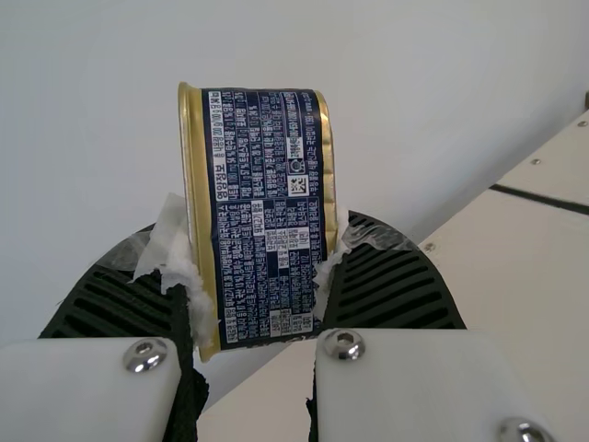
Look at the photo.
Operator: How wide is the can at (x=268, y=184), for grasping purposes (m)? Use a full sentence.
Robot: The real-world width of the can at (x=268, y=184) is close to 0.044 m.
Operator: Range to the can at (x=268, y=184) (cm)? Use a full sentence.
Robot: The can at (x=268, y=184) appears at a camera distance of 10.5 cm.
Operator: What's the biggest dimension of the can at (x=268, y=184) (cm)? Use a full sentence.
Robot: The physical length of the can at (x=268, y=184) comes to roughly 7.6 cm.
